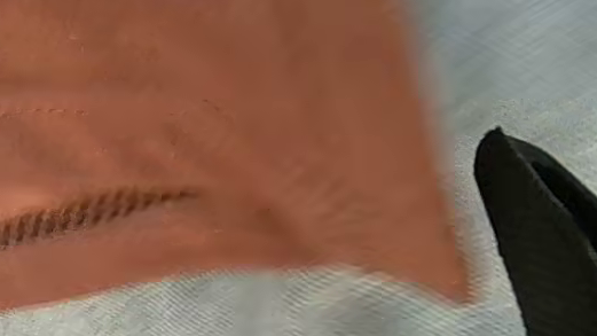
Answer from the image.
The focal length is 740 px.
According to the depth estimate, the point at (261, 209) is 15 cm from the camera.
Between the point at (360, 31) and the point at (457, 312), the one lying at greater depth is the point at (457, 312).
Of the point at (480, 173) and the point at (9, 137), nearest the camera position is the point at (480, 173).
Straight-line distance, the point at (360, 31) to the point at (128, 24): 4 cm.
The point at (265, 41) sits 13 cm from the camera.
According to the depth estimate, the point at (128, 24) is 14 cm from the camera.
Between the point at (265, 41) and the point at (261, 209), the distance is 4 cm.
